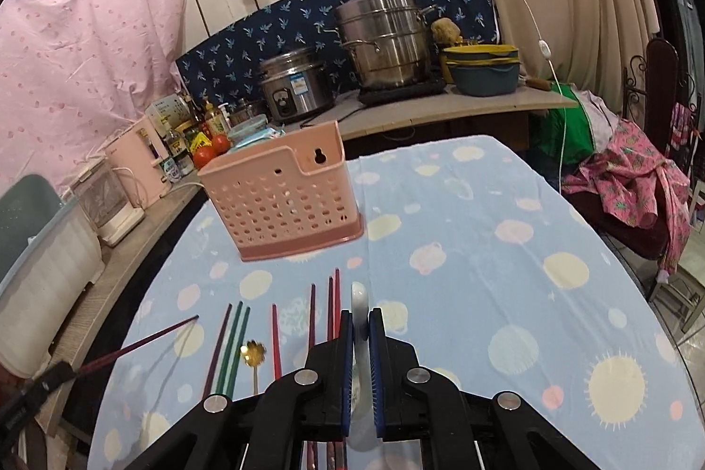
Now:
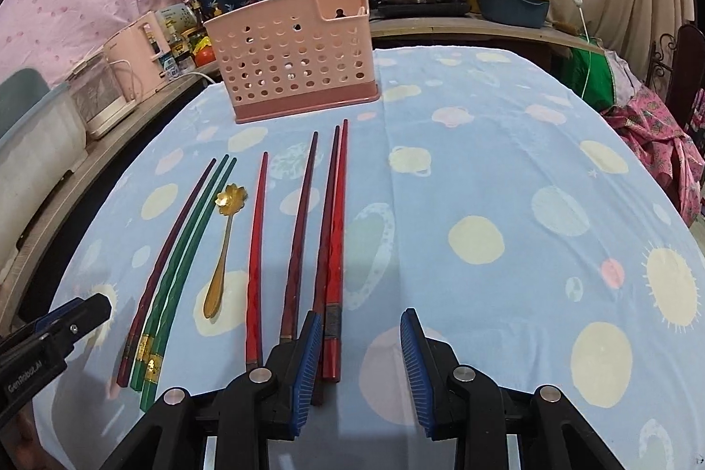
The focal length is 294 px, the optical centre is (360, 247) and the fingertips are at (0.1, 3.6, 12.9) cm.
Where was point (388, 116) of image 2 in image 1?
[372, 262]
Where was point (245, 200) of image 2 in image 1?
[264, 354]
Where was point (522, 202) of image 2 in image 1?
[480, 348]
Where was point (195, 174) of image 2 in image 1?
[216, 317]
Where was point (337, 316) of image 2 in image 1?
[343, 453]
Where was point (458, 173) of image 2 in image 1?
[429, 327]
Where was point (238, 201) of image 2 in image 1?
[259, 355]
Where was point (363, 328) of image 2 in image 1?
[360, 459]
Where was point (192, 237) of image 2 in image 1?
[227, 383]
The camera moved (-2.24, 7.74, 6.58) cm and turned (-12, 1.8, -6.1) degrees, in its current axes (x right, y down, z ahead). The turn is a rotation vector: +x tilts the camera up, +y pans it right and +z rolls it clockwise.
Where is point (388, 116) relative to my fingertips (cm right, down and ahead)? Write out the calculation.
Same point in image 1: (372, 262)
Lens distortion: too large to triangulate
Depth ~ 27.0 cm
Right of the camera ~ 2.7 cm
Down from the camera ~ -13.0 cm
From the fingertips = (right, down, depth) - fingertips = (2.7, -13.0, 27.0) - (0.1, 3.6, 12.9) = (2.6, -16.6, 14.1) cm
Between the fingers? no
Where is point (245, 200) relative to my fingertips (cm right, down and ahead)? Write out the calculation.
Same point in image 1: (264, 354)
Lens distortion: too large to triangulate
Depth ~ 22.4 cm
Right of the camera ~ -9.4 cm
Down from the camera ~ -3.9 cm
From the fingertips = (right, down, depth) - fingertips = (-9.4, -3.9, 22.4) - (0.1, 3.6, 12.9) = (-9.5, -7.5, 9.5) cm
Between the fingers? no
